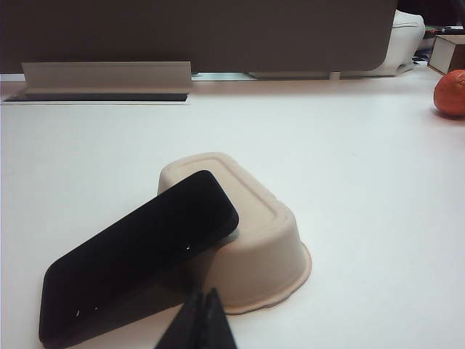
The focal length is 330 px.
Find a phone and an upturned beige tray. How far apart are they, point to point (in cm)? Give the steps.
Phone: pixel (138, 254), depth ≈ 24.8 cm
Upturned beige tray: pixel (255, 241), depth ≈ 24.3 cm
Difference across the image ≈ 8.8 cm
Depth difference = 24.8 - 24.3 = 0.5 cm
Total distance = √(difference across the image² + depth difference²) = √(8.8² + 0.5²) = 8.8 cm
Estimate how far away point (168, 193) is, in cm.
28.9
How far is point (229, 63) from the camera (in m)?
0.73
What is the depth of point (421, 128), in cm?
53.5
